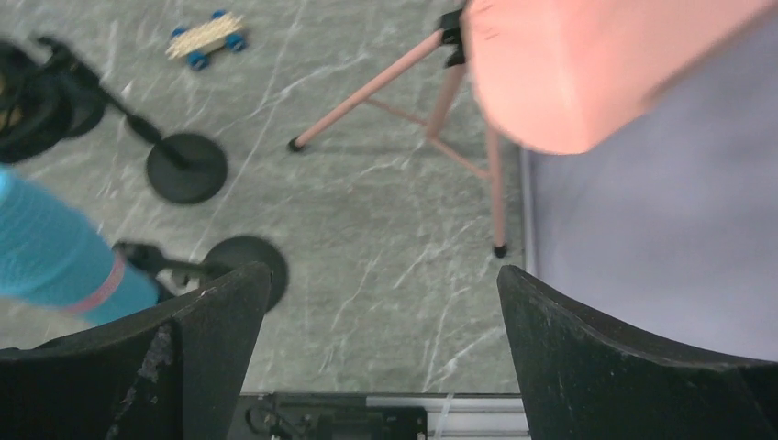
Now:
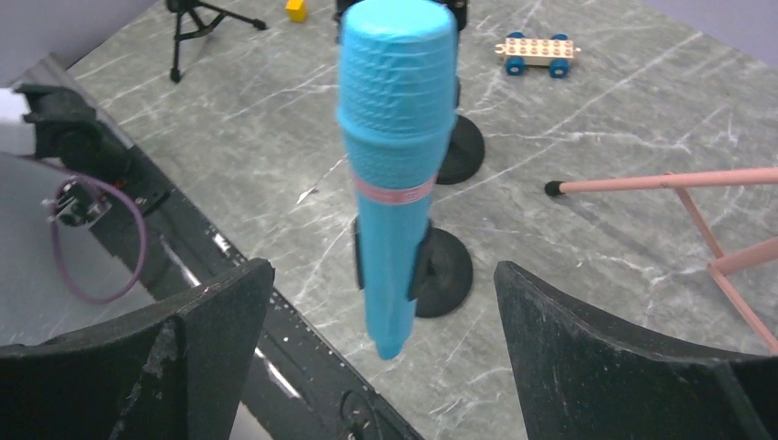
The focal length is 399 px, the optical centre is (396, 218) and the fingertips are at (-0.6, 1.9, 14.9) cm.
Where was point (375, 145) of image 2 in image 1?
[32, 290]
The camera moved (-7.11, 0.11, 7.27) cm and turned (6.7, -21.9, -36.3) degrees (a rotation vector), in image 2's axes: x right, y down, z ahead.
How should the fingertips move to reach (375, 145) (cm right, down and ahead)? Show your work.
Same point in image 1: (32, 290)
Lens distortion: small
Without the rotation = (32, 290) rotated by (-6.7, 21.9, 36.3) degrees = (249, 174)
Disparity in x = 249 − 375 = -126 px
Pixels from centre = 249 − 396 = -147 px
Depth = (focal length × move right − pixels from centre × move ahead) ÷ disparity = (399 × (-7.11) − (-147) × 7.27) ÷ (-126) = (-2836.89 − (-1068.69)) ÷ (-126) = -1768.2 ÷ (-126) = 14.0 cm
Right of the camera = (x − centre x) × depth ÷ focal length = (375 − 396) × 14.0 ÷ 399 = -0.7 cm
Down from the camera = (y − centre y) × depth ÷ focal length = (145 − 218) × 14.0 ÷ 399 = -2.6 cm
Offset = (right, down, depth) − fingertips = (-0.7, -2.6, 14.0) − (-0.6, 1.9, 14.9) = (-0.1, -4.5, -0.9) cm
Between the fingers? no
